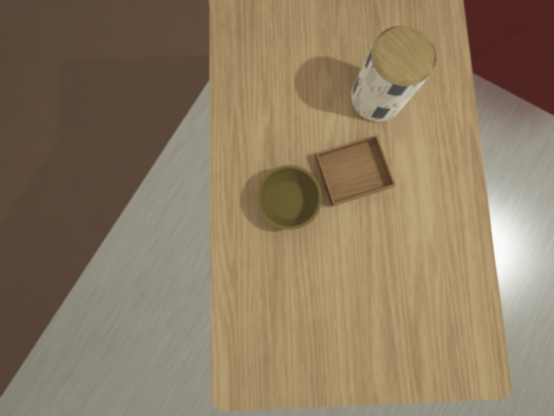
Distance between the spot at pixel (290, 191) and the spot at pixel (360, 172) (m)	0.101 m
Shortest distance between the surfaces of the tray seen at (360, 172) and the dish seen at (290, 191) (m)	0.013 m
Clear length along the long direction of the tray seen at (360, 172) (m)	0.083 m
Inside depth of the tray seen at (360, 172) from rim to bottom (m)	0.014 m
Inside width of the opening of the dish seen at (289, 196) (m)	0.076 m
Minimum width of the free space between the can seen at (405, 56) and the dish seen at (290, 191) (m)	0.116 m
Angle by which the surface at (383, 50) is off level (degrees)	0°
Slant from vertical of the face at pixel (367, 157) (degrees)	90°
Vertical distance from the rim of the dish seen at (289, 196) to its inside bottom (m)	0.025 m
